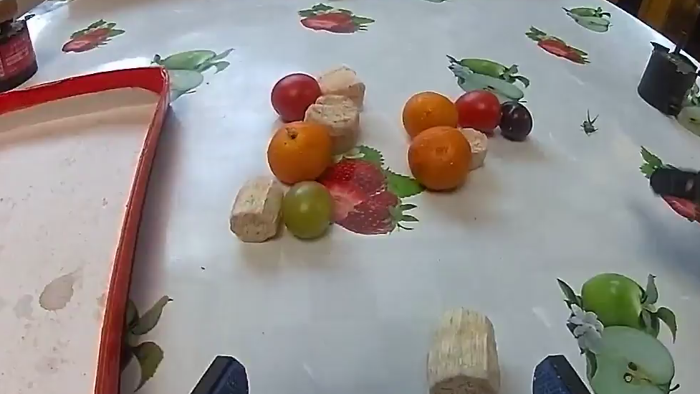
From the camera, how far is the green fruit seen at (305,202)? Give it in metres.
0.209 metres or so.

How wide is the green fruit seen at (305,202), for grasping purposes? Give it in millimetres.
It's about 24 millimetres across.

